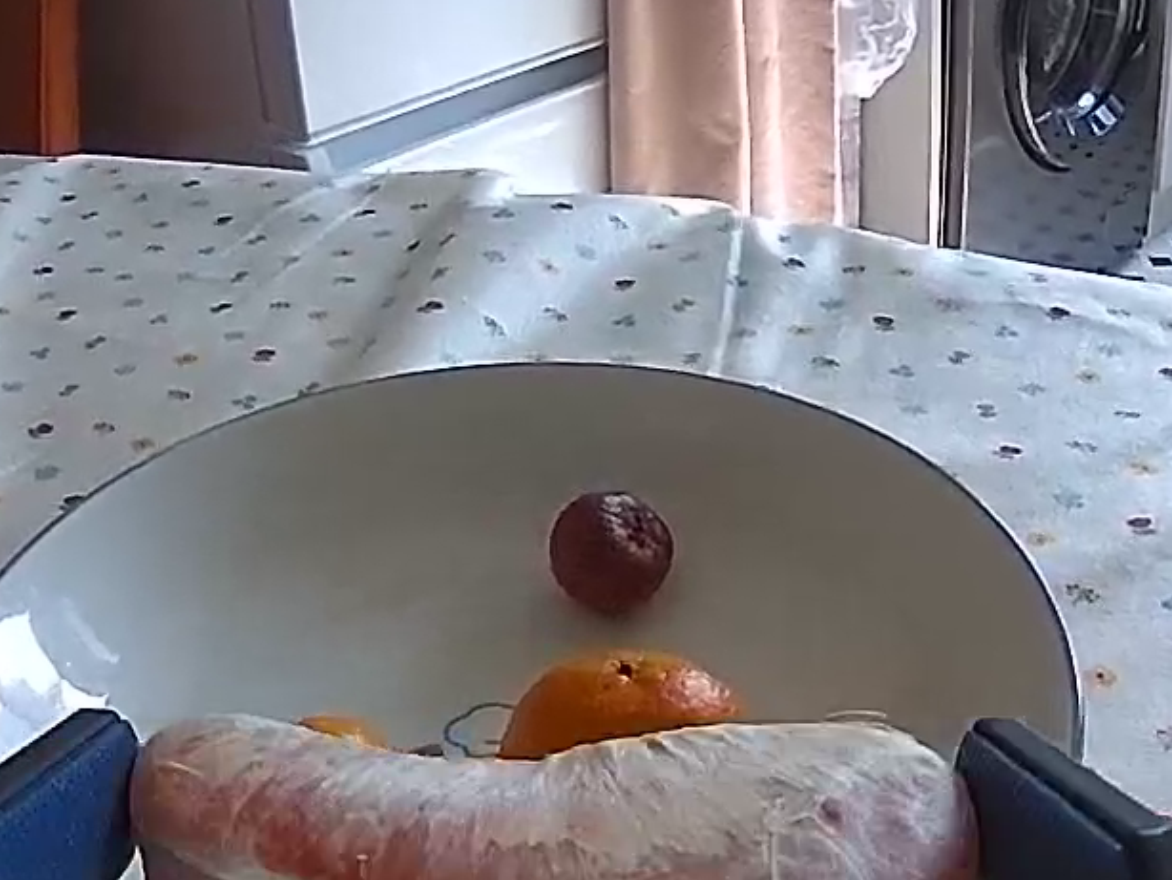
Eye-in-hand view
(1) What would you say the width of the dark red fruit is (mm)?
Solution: 26
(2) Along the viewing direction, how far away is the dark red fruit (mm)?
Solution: 292
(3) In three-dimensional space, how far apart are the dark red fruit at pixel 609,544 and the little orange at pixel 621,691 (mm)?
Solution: 64
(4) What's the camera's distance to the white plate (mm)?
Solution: 311
